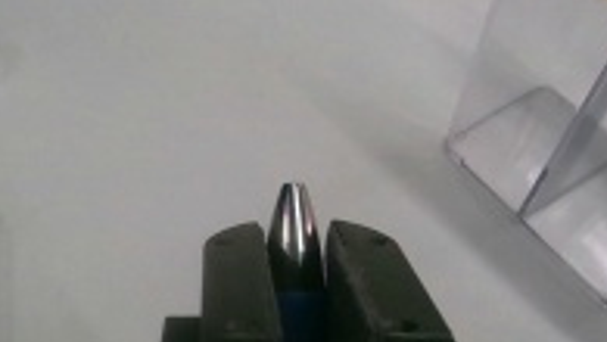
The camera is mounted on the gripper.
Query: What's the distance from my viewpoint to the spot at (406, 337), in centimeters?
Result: 7 centimeters
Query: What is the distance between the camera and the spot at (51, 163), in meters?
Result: 0.26 meters
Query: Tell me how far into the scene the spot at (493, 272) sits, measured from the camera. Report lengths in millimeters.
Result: 239 millimeters
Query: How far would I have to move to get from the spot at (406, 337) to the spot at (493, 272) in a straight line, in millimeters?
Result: 175 millimeters
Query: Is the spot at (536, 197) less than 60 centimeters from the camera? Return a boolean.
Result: True
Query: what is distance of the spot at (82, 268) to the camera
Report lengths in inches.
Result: 9 inches
